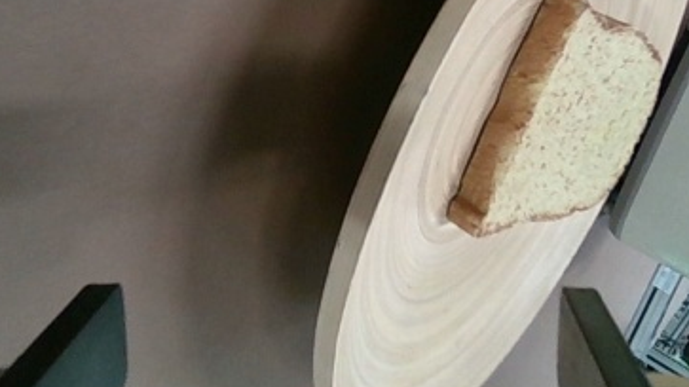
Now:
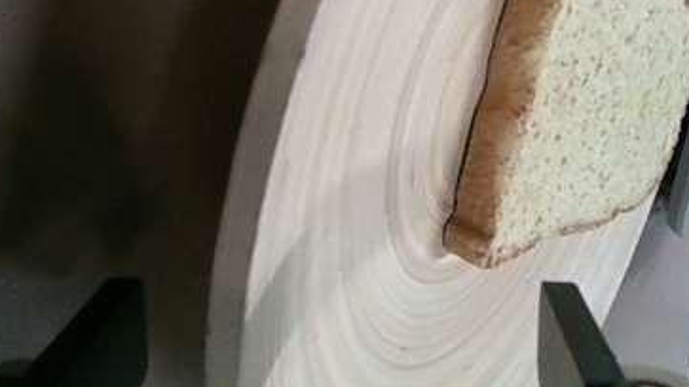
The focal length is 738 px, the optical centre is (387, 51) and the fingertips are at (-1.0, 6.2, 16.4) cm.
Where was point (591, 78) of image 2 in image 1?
[573, 107]
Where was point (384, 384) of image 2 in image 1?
[395, 309]
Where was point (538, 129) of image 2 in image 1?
[529, 141]
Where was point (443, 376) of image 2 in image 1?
[431, 312]
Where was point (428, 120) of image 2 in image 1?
[455, 125]
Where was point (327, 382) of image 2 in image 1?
[367, 300]
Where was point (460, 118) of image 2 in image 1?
[475, 124]
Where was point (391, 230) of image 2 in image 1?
[418, 201]
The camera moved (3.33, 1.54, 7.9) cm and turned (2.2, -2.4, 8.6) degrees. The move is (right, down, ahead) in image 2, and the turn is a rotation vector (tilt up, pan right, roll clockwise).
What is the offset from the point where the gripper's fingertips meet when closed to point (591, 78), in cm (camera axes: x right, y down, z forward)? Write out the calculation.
Match in image 1: (573, 107)
Lens distortion: small
Without the rotation = (573, 107) rotated by (-2.2, 2.4, -8.6) degrees = (615, 105)
Shift in y = 105 - 78 = 27 px
Pixels from centre = 105 - 51 = 54 px
Depth = (focal length * move down - pixels from centre * move ahead) / shift = (738 * 1.54 - 54 * 7.9) / 27 = (1136.52 - 426.6) / 27 = 709.92 / 27 = 26.3 cm
Right of the camera = (x - centre x) * depth / focal length = (591 - 387) * 26.3 / 738 = 7.3 cm
Down from the camera = (y - centre y) * depth / focal length = (78 - 51) * 26.3 / 738 = 1.0 cm
From the fingertips = (right, down, depth) - fingertips = (7.3, 1.0, 26.3) - (-1.0, 6.2, 16.4) = (8.3, -5.2, 9.9) cm
Between the fingers? no
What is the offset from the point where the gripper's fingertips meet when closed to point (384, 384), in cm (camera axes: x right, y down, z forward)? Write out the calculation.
Match in image 1: (395, 309)
Lens distortion: small
Without the rotation = (395, 309) rotated by (-2.2, 2.4, -8.6) degrees = (467, 335)
Shift in x = 467 - 384 = 83 px
Pixels from centre = 467 - 387 = 80 px
Depth = (focal length * move right - pixels from centre * move ahead) / shift = (738 * 3.33 - 80 * 7.9) / 83 = (2457.54 - 632) / 83 = 1825.54 / 83 = 22.0 cm
Right of the camera = (x - centre x) * depth / focal length = (384 - 387) * 22.0 / 738 = -0.1 cm
Down from the camera = (y - centre y) * depth / focal length = (384 - 51) * 22.0 / 738 = 9.9 cm
From the fingertips = (right, down, depth) - fingertips = (-0.1, 9.9, 22.0) - (-1.0, 6.2, 16.4) = (0.9, 3.7, 5.6) cm
Between the fingers? no
